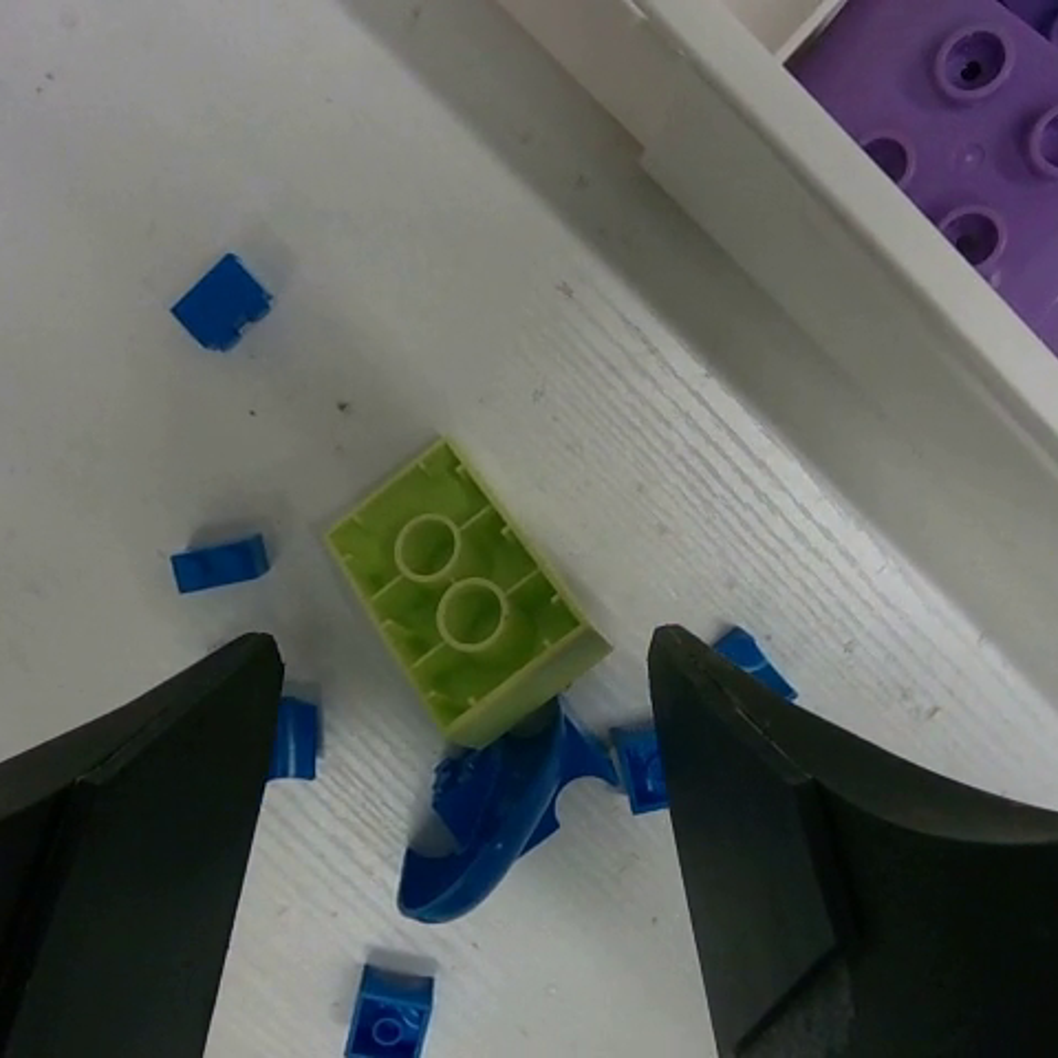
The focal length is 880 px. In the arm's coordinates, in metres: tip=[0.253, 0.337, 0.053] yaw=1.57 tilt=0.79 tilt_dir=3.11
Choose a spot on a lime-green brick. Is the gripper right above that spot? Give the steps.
Lime-green brick: at (477, 618)
Going straight down, the gripper lands at: (463, 642)
Error right in the picture ≈ 0.002 m
Error up in the picture ≈ 0.004 m
Picture right, in the arm's axes = (cos(yaw), sin(yaw)) = (cos(1.57), sin(1.57)) = (0.001, 1.000)
Picture up, in the arm's axes = (-sin(yaw), cos(yaw)) = (-1.000, 0.001)
Move = error right · picture right + error up · picture up = 0.002 · (0.001, 1.000) + 0.004 · (-1.000, 0.001) = (-0.004, 0.002) m
Goal = tip + move = (0.253, 0.337) + (-0.004, 0.002) = (0.249, 0.339) m
Length of the move = √((-0.004)² + 0.002²) = 0.004 m
Lined up (within 0.02 m)? 0.004 < 0.02, so yes
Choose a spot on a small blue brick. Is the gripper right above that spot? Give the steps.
Small blue brick: at (228, 298)
Going straight down, the gripper lands at: (463, 642)
Error right in the picture ≈ -0.043 m
Error up in the picture ≈ 0.063 m
Picture right, in the arm's axes = (cos(yaw), sin(yaw)) = (cos(1.57), sin(1.57)) = (0.001, 1.000)
Picture up, in the arm's axes = (-sin(yaw), cos(yaw)) = (-1.000, 0.001)
Move = error right · picture right + error up · picture up = -0.043 · (0.001, 1.000) + 0.063 · (-1.000, 0.001) = (-0.063, -0.043) m
Goal = tip + move = (0.253, 0.337) + (-0.063, -0.043) = (0.190, 0.294) m
Length of the move = √((-0.063)² + (-0.043)²) = 0.076 m
Lined up (within 0.02 m)? 0.076 ≥ 0.02, so no
